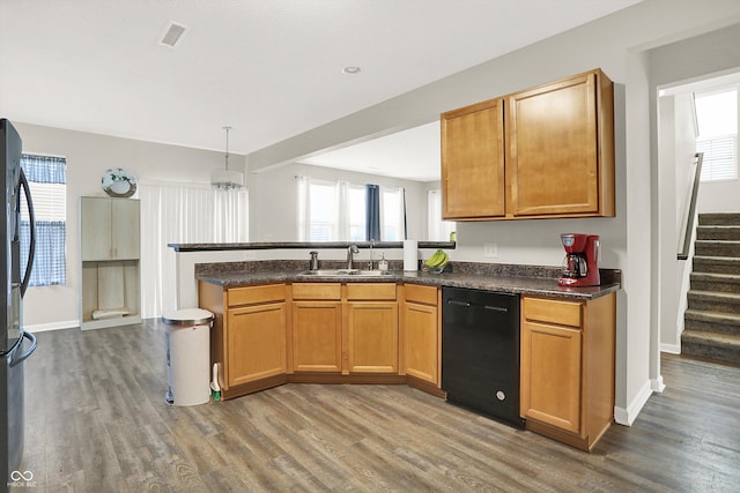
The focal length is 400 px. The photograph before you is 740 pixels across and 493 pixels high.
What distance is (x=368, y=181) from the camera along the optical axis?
9.21m

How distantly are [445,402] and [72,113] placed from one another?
5.11 meters

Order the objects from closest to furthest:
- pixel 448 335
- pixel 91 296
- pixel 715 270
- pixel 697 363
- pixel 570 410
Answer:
1. pixel 570 410
2. pixel 448 335
3. pixel 697 363
4. pixel 715 270
5. pixel 91 296

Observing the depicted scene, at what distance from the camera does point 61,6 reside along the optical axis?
2486 mm

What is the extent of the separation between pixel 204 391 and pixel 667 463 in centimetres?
288

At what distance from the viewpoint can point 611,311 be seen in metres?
2.47

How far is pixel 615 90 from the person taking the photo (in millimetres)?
2518

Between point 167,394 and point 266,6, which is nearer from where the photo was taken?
point 266,6

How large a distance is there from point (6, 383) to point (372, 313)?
7.12ft

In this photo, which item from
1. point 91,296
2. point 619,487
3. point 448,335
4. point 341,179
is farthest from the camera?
point 341,179

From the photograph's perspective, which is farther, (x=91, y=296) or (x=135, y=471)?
(x=91, y=296)

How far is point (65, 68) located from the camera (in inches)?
133

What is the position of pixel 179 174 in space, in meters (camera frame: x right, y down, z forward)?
(-2.98, -1.12, 6.27)

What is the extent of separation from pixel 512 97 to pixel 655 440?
2.26m

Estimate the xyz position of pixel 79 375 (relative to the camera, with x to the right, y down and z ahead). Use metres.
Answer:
(-2.51, 1.12, 3.46)

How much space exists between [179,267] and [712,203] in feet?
24.3

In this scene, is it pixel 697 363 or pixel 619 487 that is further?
pixel 697 363

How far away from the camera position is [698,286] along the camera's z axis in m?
4.45

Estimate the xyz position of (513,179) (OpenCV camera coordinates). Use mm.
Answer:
(970, -452, 2697)

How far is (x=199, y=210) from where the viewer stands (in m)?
6.45

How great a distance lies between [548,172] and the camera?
8.33ft

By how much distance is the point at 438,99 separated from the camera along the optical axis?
11.5 feet

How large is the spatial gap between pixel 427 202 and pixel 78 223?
7.41 metres
